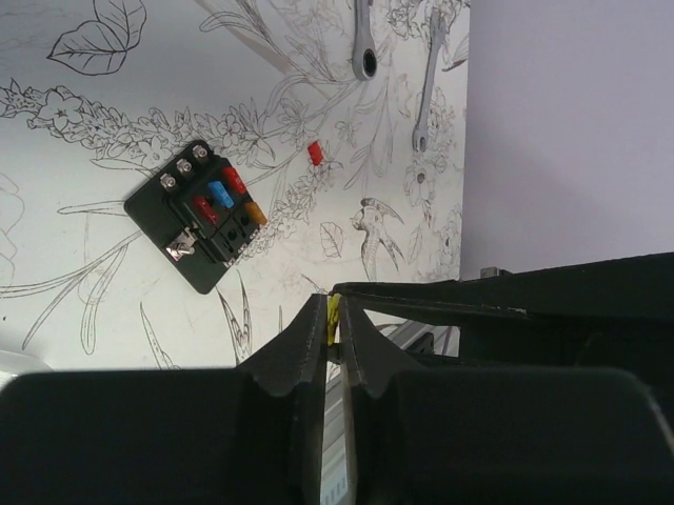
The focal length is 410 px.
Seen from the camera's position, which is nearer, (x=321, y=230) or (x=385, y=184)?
(x=321, y=230)

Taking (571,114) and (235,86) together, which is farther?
(571,114)

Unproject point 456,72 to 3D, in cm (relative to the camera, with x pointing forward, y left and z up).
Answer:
(61.8, -17.9, 27.5)

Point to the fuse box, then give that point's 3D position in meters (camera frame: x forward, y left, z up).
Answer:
(200, 215), at (0.261, 0.087, 0.025)

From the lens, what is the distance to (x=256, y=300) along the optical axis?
1.117 ft

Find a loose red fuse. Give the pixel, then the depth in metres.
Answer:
[315,153], 0.372 metres

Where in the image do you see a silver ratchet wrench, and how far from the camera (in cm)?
(363, 46), 39.9 cm

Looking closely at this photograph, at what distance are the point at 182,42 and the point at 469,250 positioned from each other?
61.1 centimetres

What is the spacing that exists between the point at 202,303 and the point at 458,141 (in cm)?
51.1

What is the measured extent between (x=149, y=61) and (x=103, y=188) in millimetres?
81

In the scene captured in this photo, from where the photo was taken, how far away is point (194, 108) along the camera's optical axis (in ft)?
0.89

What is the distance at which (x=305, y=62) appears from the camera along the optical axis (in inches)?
13.79

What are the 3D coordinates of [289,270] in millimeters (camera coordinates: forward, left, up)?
(369, 43, -15)

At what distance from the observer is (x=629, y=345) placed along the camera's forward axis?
14.4 centimetres

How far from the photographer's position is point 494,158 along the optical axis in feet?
2.25

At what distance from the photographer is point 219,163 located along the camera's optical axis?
26.9 centimetres

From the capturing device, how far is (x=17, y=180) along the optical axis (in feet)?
0.65

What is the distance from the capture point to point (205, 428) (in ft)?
0.12

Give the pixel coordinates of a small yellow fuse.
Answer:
(334, 315)

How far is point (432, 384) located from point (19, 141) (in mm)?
238

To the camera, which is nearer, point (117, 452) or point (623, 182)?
point (117, 452)
